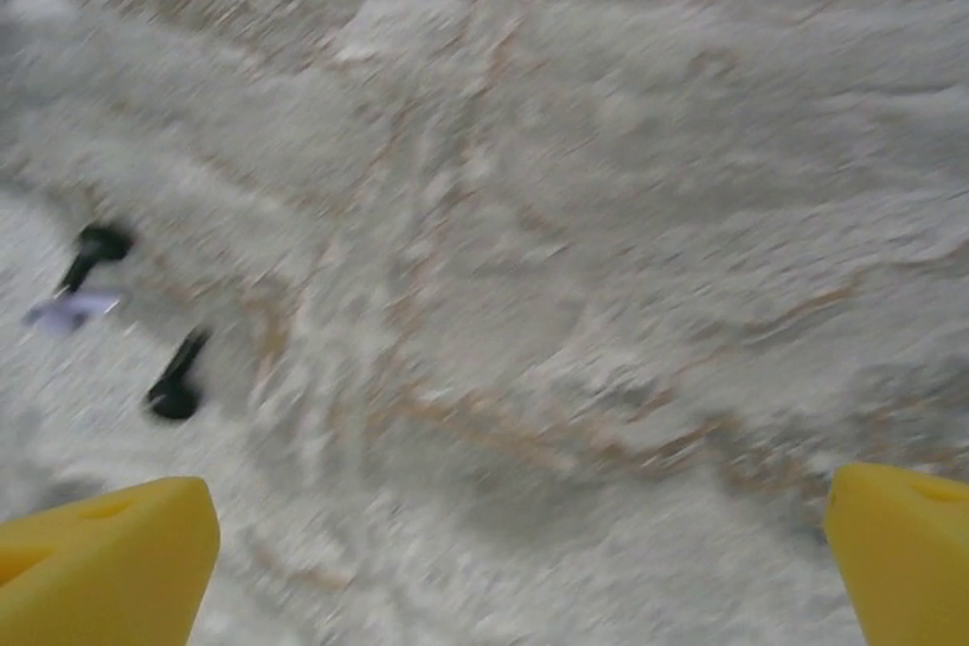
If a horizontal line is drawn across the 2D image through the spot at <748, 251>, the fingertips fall below it.
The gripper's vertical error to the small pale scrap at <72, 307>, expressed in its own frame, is 2 in down.
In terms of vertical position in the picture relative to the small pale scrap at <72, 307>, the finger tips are further down.
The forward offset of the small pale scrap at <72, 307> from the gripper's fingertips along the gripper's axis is 5 in.
